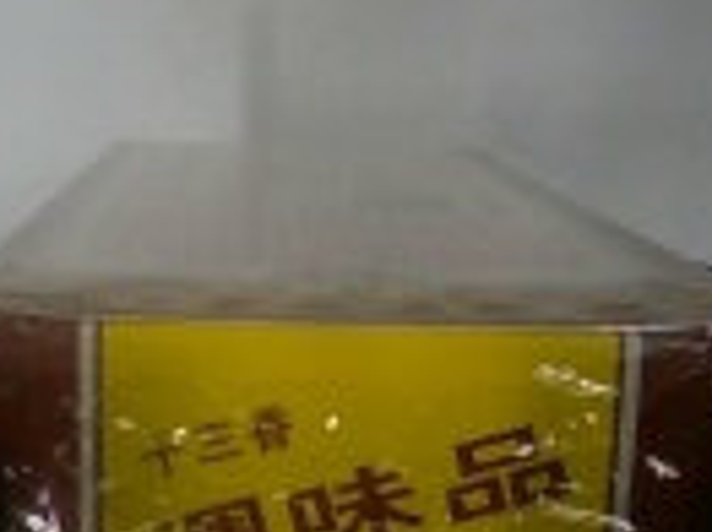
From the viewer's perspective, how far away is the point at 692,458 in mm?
83

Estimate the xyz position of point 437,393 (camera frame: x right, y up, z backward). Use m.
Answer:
(0.005, -0.008, -0.079)

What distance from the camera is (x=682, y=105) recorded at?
271mm

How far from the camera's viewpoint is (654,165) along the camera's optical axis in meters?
0.27

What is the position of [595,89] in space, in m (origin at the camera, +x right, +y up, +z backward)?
(0.051, 0.039, -0.268)

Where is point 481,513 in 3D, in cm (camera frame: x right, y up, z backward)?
(0.8, -1.7, -8.1)

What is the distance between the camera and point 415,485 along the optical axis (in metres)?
0.08

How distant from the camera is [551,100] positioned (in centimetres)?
26.8

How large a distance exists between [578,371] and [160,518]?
2.9 centimetres

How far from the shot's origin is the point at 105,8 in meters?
0.25

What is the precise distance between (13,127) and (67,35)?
24 millimetres

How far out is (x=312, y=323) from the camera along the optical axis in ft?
0.25

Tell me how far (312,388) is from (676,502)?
27 millimetres

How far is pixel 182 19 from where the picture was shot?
25.5 centimetres

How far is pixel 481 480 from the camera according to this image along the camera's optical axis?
0.265 feet
